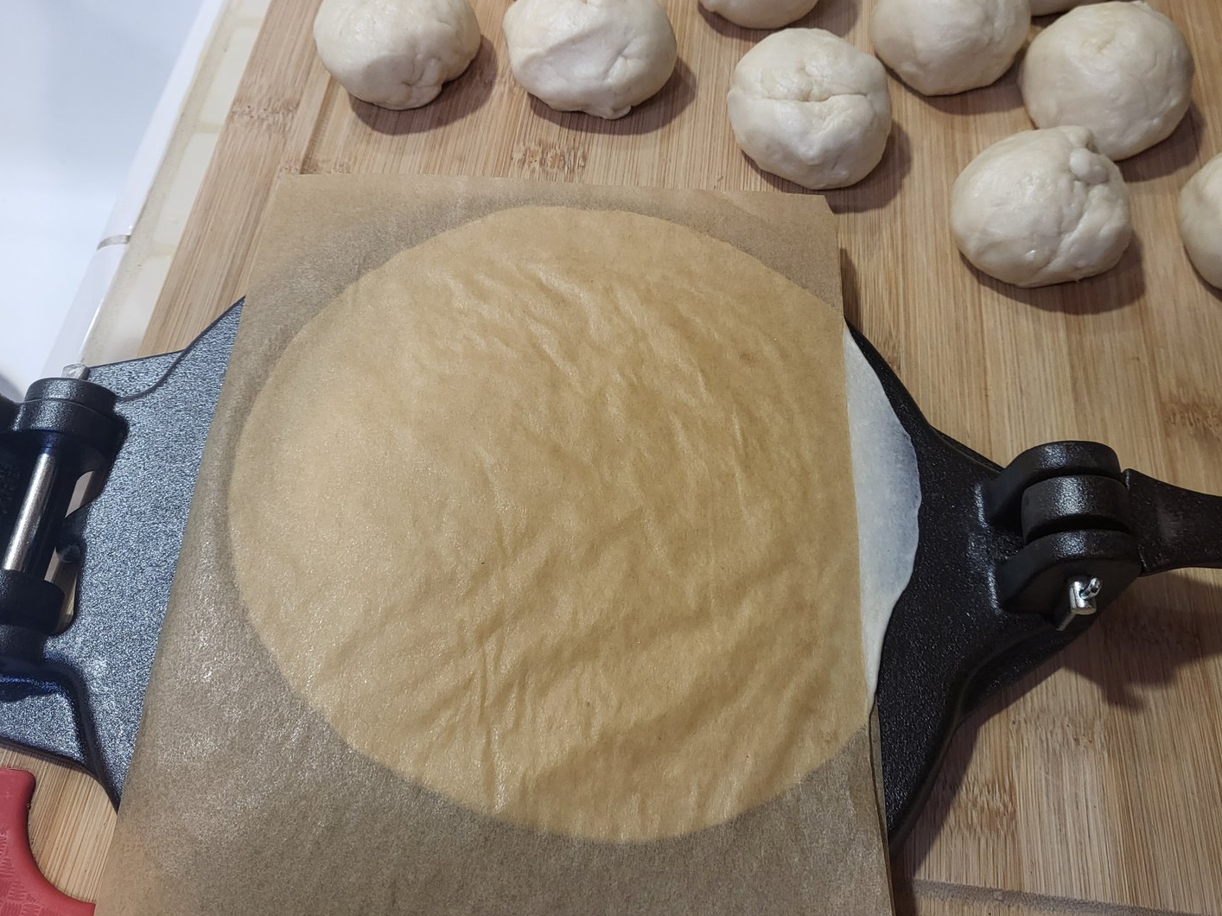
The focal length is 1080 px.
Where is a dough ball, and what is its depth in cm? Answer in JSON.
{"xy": [1041, 209], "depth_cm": 32.4}
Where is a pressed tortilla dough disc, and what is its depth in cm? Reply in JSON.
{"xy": [566, 521], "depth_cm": 28.7}
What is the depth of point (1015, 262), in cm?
33.1
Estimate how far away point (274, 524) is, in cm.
28.6
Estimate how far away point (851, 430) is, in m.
0.30
